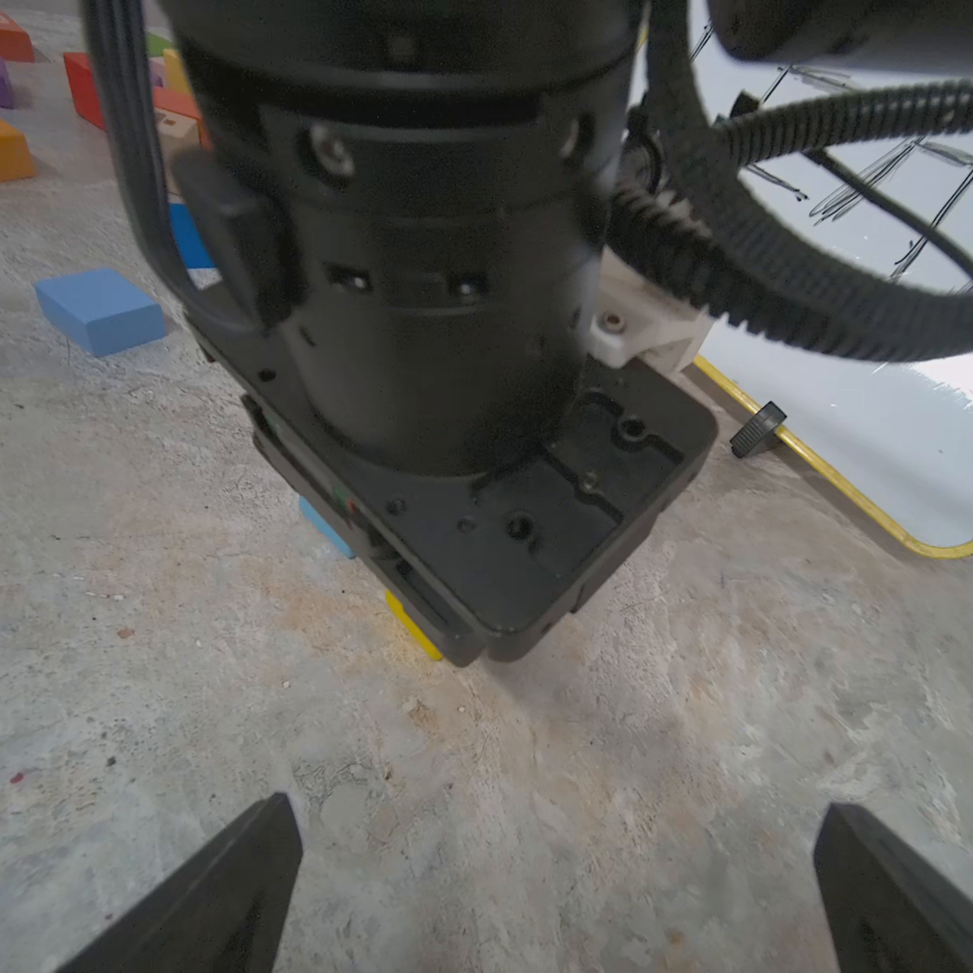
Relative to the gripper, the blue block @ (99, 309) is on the left.
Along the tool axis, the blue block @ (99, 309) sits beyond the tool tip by 167 millimetres.
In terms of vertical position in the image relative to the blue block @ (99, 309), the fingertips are further down.
